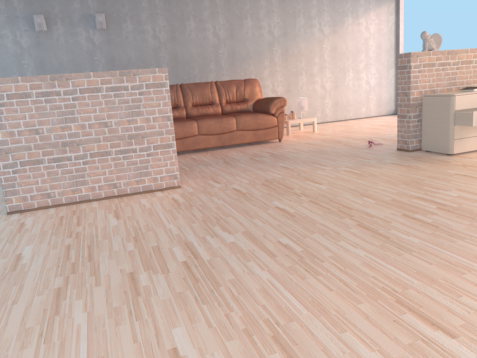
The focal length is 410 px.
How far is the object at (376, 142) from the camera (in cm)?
520.2
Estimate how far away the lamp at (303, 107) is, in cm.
706.2
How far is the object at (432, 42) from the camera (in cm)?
448.3
